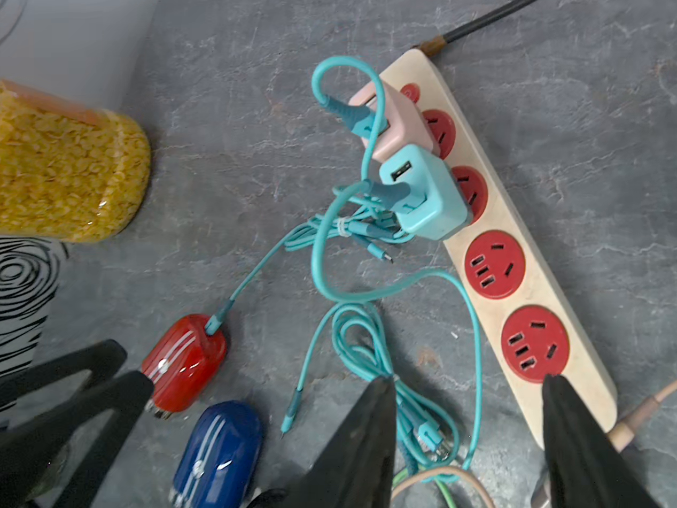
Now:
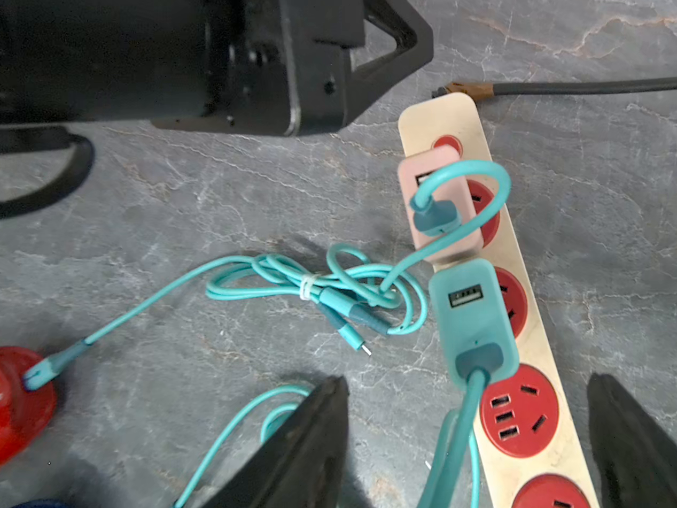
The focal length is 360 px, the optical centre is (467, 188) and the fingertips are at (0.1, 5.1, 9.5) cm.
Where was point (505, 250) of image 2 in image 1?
[463, 151]
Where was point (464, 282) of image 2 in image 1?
[398, 162]
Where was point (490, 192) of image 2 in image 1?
[446, 114]
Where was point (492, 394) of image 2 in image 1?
[471, 257]
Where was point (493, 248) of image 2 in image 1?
[454, 154]
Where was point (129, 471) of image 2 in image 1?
[272, 378]
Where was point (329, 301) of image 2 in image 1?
[354, 229]
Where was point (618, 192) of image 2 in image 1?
[564, 78]
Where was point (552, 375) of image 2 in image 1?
[515, 233]
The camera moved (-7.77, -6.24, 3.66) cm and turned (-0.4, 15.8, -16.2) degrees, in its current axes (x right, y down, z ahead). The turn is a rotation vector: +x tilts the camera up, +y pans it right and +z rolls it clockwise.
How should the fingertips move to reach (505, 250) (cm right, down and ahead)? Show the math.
In image 1: (463, 151)
Lens distortion: small
With the camera's turn undone = (463, 151) rotated by (0.4, -15.8, 16.2) degrees = (374, 133)
Shift in x = 374 - 505 = -131 px
Pixels from centre = 374 - 467 = -93 px
Depth = (focal length × move right - pixels from centre × move ahead) / shift = (360 × (-7.77) - (-93) × 3.66) / (-131) = (-2797.2 - (-340.38)) / (-131) = -2456.82 / (-131) = 18.8 cm
Right of the camera ≈ 2.0 cm
Down from the camera ≈ 3.0 cm
Offset = (right, down, depth) - fingertips = (2.0, 3.0, 18.8) - (0.1, 5.1, 9.5) = (1.9, -2.1, 9.3) cm
If I closed now, would that point be between the fingertips? no
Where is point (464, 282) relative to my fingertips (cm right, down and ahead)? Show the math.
In image 1: (398, 162)
Lens distortion: small
With the camera's turn undone = (398, 162) rotated by (0.4, -15.8, 16.2) degrees = (300, 122)
Shift in x = 300 - 464 = -164 px
Pixels from centre = 300 - 467 = -167 px
Depth = (focal length × move right - pixels from centre × move ahead) / shift = (360 × (-7.77) - (-167) × 3.66) / (-164) = (-2797.2 - (-611.22)) / (-164) = -2185.98 / (-164) = 13.3 cm
Right of the camera ≈ -0.1 cm
Down from the camera ≈ 3.2 cm
Offset = (right, down, depth) - fingertips = (-0.1, 3.2, 13.3) - (0.1, 5.1, 9.5) = (-0.2, -1.9, 3.8) cm
If I closed now, would that point be between the fingertips? no
